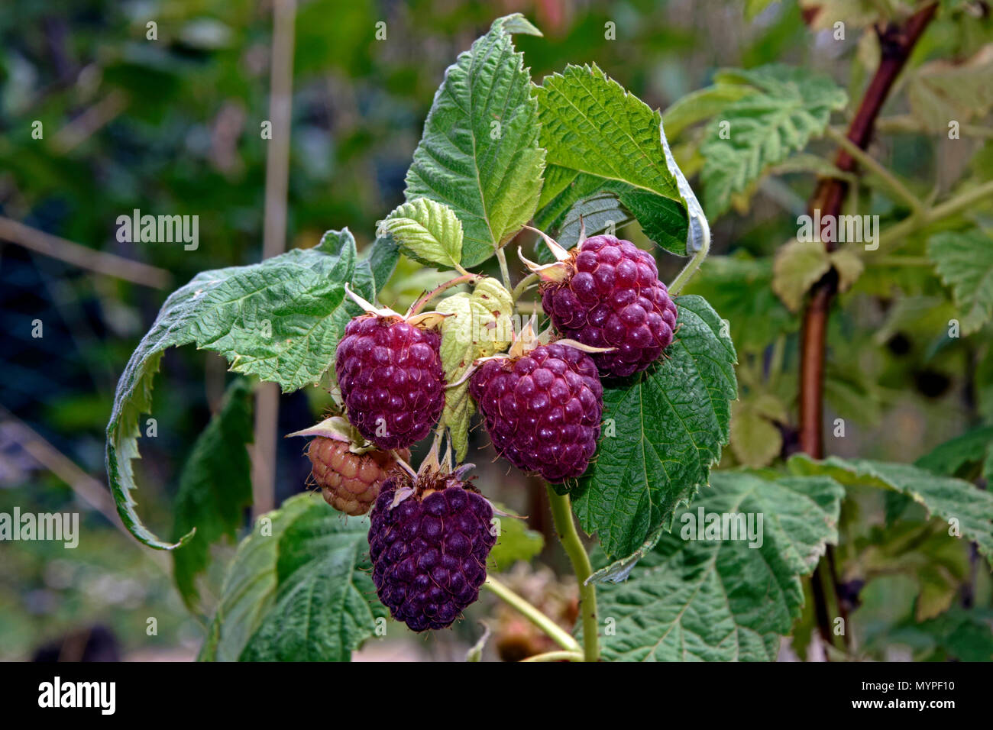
From the image, the width of the green stem near <578, 568> is estimated at 3 mm.
The estimated width of the dark purple raspberry near <429, 548> is 18 mm.
Judging by eye, the dark purple raspberry near <429, 548> is 198 mm from the camera.
